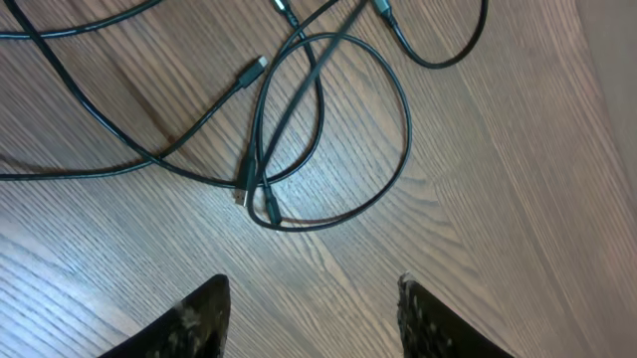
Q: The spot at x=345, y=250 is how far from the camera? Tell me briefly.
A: Estimated at 31.5 cm.
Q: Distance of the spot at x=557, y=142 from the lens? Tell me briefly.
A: 38.3 cm from the camera.
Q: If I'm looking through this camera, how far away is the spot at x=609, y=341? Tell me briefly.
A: The spot at x=609, y=341 sits about 49.9 cm away.
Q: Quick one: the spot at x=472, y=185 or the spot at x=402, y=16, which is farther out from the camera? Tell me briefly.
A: The farther one is the spot at x=472, y=185.
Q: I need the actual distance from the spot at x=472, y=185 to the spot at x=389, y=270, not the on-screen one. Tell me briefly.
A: Roughly 13.0 cm in a straight line.
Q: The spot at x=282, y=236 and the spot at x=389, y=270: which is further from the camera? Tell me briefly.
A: The spot at x=389, y=270 is further.
